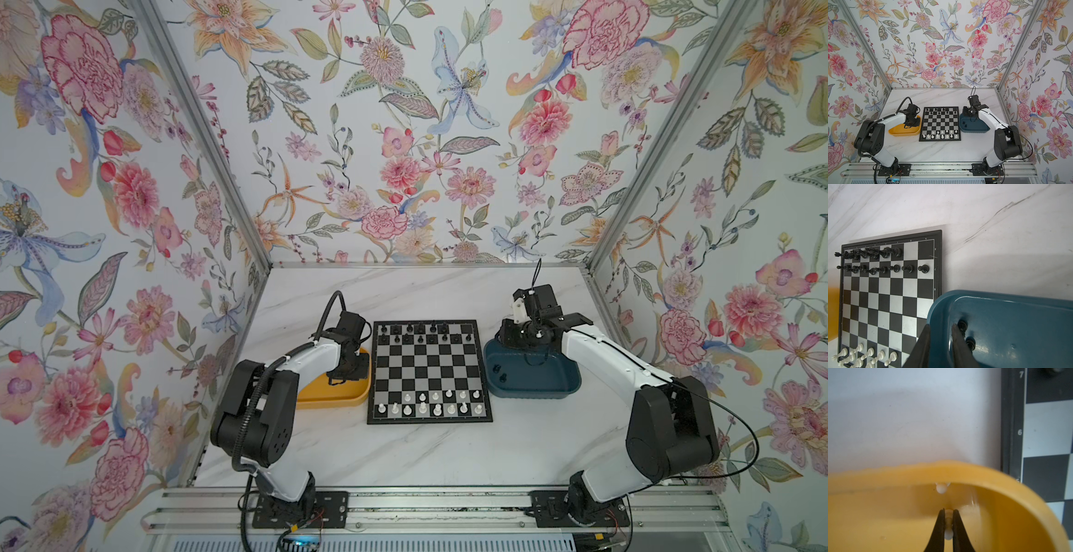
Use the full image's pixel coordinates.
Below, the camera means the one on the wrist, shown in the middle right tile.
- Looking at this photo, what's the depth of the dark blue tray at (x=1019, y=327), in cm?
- It's 17 centimetres away.
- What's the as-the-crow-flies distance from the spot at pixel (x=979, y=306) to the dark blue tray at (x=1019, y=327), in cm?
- My estimate is 6 centimetres.
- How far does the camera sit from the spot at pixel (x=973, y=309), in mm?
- About 191 millimetres.
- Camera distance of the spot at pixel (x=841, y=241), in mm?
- The depth is 301 millimetres.
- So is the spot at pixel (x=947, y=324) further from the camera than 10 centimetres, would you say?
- yes
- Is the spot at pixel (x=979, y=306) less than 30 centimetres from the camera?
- yes
